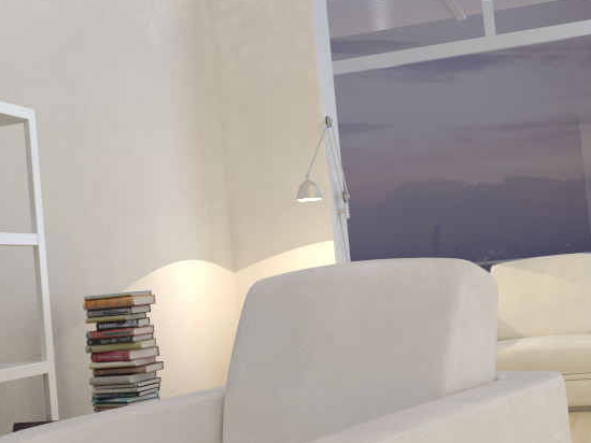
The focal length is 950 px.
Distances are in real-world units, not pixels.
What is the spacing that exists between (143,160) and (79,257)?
0.91 m

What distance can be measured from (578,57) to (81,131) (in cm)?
499

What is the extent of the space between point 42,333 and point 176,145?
2.41 meters

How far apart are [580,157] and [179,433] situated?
13418 millimetres

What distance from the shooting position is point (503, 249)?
13996 millimetres

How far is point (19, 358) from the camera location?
4.10 meters

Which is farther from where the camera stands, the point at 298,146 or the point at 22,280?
the point at 298,146

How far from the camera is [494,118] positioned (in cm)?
1416

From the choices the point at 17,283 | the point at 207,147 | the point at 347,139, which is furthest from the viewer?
the point at 347,139

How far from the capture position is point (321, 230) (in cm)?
616

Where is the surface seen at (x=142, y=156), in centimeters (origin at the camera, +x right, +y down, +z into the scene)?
(-84, -36, 533)

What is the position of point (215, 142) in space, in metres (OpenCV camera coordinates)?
(-0.52, -0.52, 6.31)

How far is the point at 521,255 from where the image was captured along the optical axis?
14101 mm

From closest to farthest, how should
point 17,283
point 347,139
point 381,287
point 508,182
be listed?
point 381,287 < point 17,283 < point 347,139 < point 508,182

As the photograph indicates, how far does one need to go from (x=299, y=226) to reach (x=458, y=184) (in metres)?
8.00

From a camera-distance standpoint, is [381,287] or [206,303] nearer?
[381,287]

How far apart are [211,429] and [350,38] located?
1212cm

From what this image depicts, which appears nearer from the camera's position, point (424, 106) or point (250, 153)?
point (250, 153)

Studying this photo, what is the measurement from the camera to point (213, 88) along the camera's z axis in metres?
6.37

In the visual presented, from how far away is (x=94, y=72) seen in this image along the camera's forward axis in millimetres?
4940

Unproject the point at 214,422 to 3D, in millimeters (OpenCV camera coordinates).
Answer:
(-190, 474, 2261)

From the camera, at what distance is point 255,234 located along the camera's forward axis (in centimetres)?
631

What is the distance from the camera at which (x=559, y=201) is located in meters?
14.4
